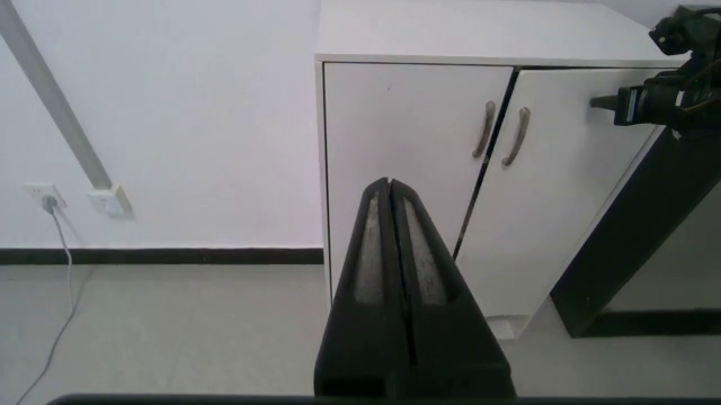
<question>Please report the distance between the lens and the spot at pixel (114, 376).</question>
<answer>Maybe 34.4 inches.</answer>
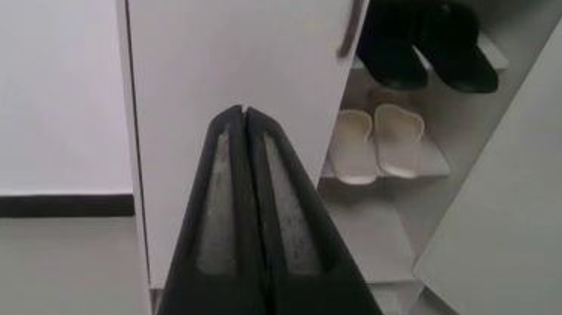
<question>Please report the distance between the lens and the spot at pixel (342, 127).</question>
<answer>Maybe 32.3 inches.</answer>
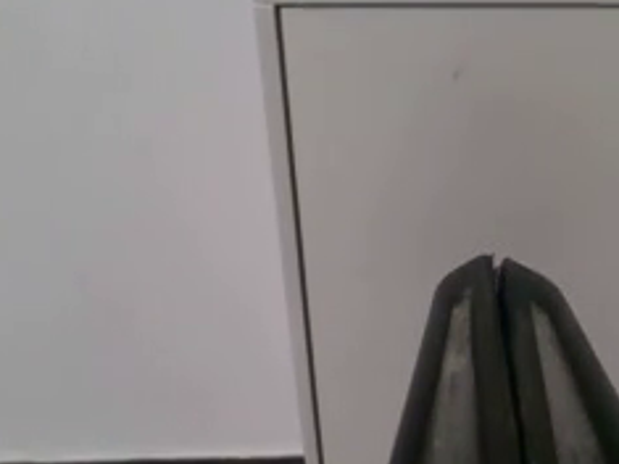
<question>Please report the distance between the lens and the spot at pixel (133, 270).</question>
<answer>Maybe 33.1 inches.</answer>
